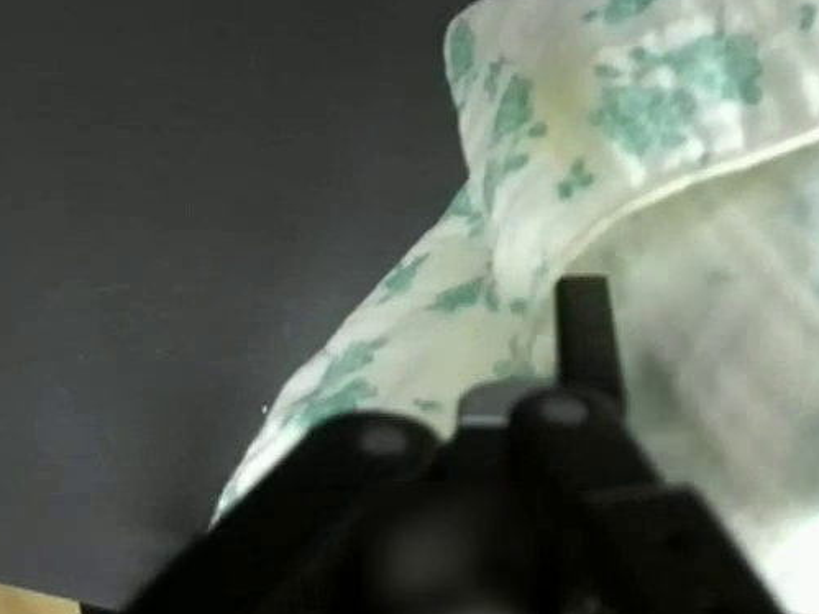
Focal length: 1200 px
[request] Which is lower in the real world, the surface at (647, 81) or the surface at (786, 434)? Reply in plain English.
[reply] It's the surface at (647, 81).
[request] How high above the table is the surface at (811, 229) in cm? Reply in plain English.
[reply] Its height is 16.8 cm.
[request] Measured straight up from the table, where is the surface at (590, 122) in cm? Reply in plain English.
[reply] It's 15.4 cm up.
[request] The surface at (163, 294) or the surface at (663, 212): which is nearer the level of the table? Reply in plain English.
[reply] The surface at (163, 294) is lower.
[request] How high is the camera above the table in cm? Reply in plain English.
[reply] It's 30.5 cm up.
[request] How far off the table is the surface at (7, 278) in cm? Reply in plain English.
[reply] It's 0.0 cm up.
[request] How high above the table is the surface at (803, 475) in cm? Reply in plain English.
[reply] It's 18.7 cm up.
